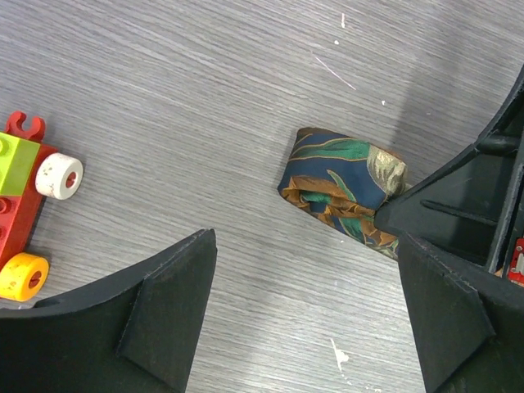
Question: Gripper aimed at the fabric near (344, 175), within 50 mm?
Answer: Yes.

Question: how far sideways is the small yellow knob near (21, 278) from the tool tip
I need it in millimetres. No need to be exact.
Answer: Left by 164 mm.

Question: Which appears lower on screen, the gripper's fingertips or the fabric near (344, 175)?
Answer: The gripper's fingertips.

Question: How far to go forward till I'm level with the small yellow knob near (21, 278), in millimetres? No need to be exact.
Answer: 12 mm.

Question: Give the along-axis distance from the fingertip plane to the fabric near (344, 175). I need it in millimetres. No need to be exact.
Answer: 64 mm.

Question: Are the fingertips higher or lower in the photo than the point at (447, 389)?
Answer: Higher.

